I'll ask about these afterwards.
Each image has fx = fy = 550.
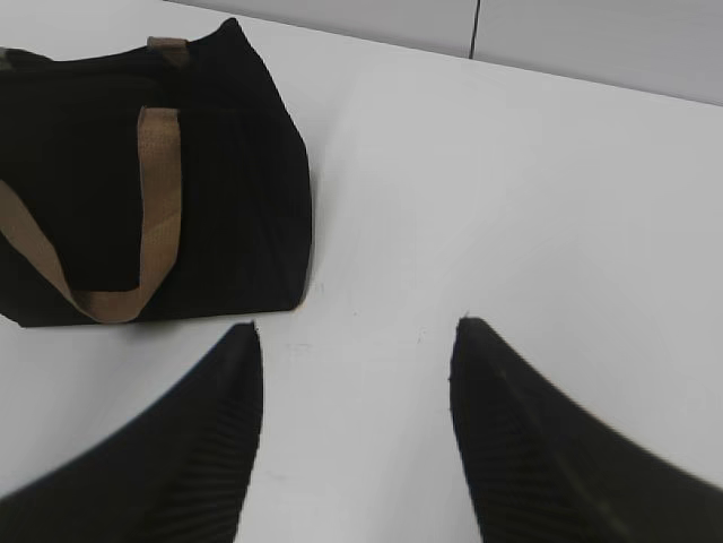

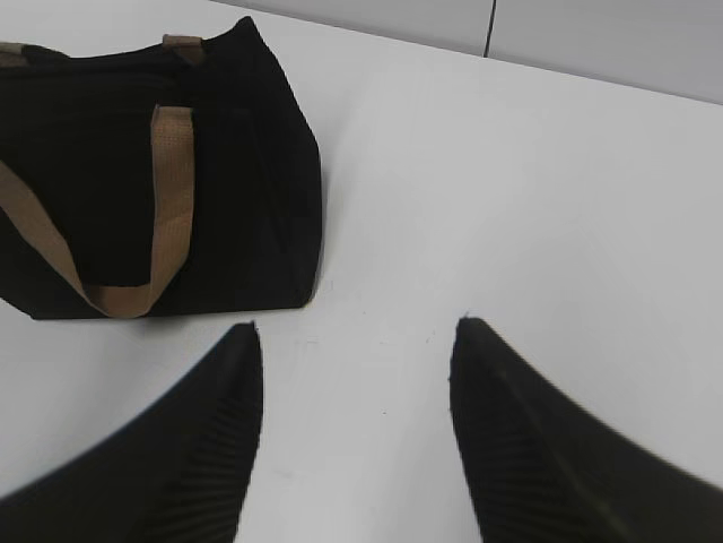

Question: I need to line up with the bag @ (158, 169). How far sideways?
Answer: 12cm to the left

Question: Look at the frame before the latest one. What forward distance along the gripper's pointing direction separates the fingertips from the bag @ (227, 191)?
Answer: 26cm

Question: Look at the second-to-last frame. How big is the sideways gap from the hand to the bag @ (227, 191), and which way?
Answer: 8cm to the left

